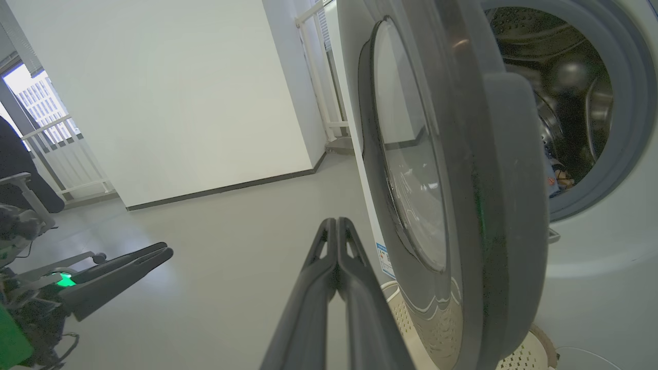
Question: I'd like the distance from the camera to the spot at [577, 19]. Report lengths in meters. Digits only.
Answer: 0.223

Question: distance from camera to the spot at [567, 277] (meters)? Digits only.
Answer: 0.323

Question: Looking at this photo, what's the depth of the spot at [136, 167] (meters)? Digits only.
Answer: 1.814

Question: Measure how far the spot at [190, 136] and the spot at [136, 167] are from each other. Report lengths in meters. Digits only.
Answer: 0.539

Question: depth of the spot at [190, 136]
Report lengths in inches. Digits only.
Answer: 66.1

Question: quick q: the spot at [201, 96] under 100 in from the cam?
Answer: yep

